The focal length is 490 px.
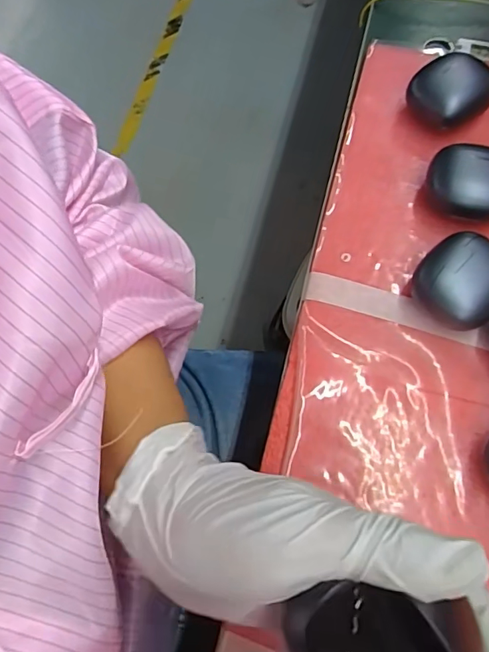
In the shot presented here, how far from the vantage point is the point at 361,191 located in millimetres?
332

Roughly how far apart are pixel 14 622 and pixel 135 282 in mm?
145

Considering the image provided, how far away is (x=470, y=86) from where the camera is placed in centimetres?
32.7

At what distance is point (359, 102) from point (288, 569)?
0.326 metres

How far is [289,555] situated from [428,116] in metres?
0.303

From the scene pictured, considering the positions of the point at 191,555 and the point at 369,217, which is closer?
the point at 191,555

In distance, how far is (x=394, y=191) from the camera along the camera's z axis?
0.325 meters

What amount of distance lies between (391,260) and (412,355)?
6.3 centimetres

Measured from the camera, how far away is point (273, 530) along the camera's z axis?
6.07 inches

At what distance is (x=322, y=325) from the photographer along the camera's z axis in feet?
0.981

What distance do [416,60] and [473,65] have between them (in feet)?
0.168

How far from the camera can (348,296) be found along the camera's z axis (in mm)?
304

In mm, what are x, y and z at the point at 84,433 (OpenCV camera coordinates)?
(-60, 40, 184)

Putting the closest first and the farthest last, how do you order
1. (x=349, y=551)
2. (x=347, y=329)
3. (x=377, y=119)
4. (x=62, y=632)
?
1. (x=349, y=551)
2. (x=62, y=632)
3. (x=347, y=329)
4. (x=377, y=119)

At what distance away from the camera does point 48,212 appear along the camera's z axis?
0.489ft

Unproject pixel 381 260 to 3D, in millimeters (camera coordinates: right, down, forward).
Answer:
(87, -41, 309)

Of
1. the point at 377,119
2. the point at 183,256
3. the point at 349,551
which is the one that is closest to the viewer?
the point at 349,551

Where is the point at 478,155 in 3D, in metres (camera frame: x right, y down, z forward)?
(0.146, -0.106, 0.301)

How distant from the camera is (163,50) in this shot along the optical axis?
4.980ft

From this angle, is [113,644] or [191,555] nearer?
[191,555]

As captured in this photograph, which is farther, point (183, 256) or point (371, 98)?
point (371, 98)

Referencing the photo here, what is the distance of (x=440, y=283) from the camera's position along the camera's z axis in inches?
10.87

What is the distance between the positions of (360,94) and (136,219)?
21.3cm
